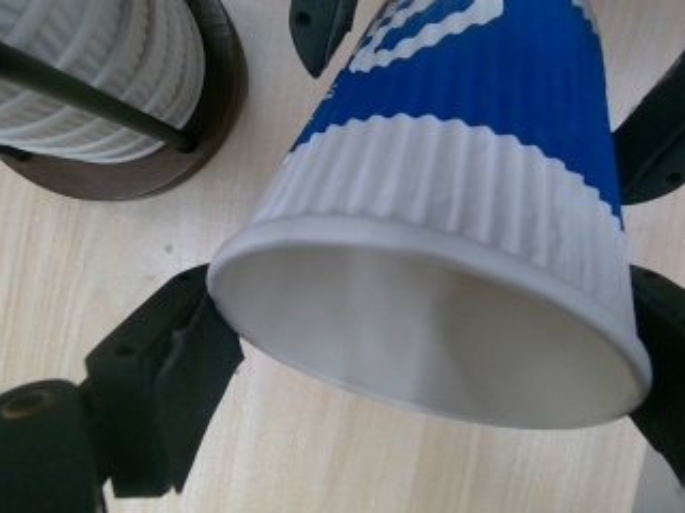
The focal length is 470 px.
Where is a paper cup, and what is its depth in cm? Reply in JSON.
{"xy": [465, 251], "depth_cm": 4.7}
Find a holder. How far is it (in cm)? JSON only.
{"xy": [138, 178], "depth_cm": 18.5}
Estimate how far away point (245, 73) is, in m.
0.195
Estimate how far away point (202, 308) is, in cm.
7.8
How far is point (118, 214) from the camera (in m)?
0.195
